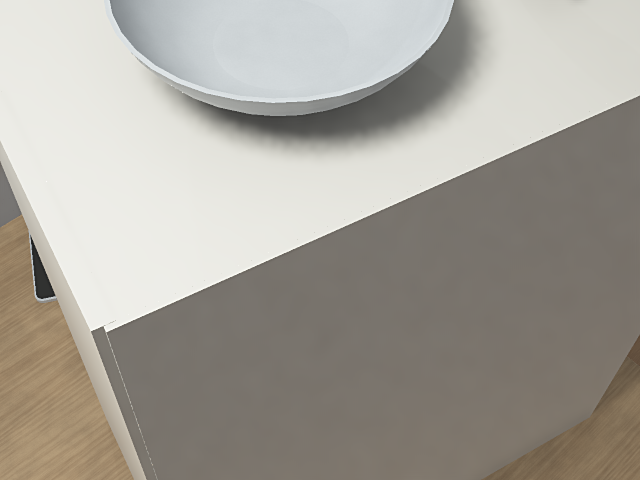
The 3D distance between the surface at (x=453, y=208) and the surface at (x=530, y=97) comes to 7.8 centimeters.
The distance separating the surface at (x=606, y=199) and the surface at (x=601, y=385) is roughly 41.4 centimeters.
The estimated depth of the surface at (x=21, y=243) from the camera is 115.2 centimeters.
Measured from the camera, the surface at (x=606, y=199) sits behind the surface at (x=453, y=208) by 9.8 centimeters.
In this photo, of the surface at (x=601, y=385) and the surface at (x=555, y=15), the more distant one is the surface at (x=601, y=385).
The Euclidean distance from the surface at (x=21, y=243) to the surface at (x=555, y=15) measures 82.3 centimeters.
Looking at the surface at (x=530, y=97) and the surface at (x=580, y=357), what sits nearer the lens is the surface at (x=530, y=97).
